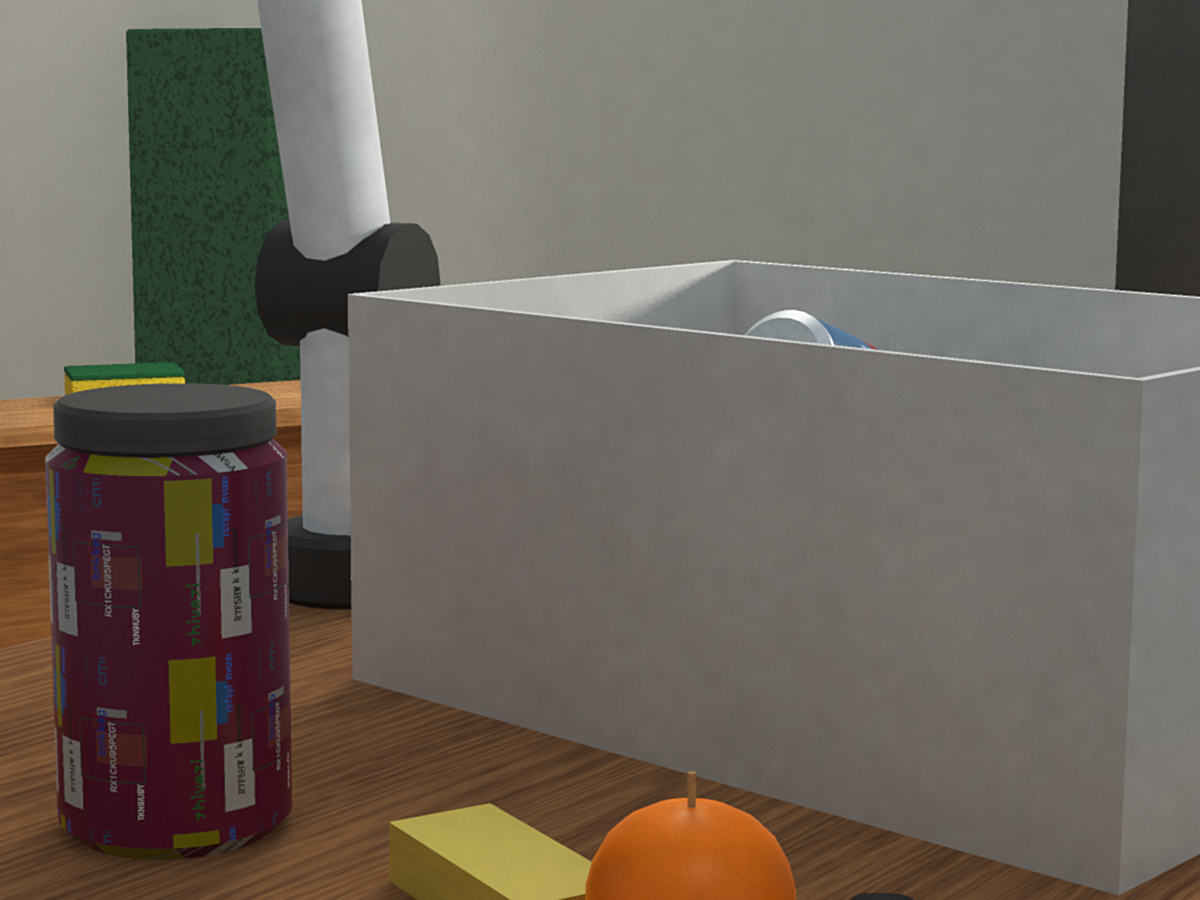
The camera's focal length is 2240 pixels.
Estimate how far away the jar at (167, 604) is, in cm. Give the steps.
Real size ≈ 16.4 cm
Endpoints: (164, 383), (172, 858)
Size in pixels = √((172 − 164)² + (858 − 383)²) = 475 px
Distance = focal length × real size ÷ size in pixels = 2240 × 16.4 ÷ 475 = 77.3 cm
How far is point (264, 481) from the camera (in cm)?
75.4
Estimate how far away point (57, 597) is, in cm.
75.6
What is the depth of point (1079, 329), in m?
1.010
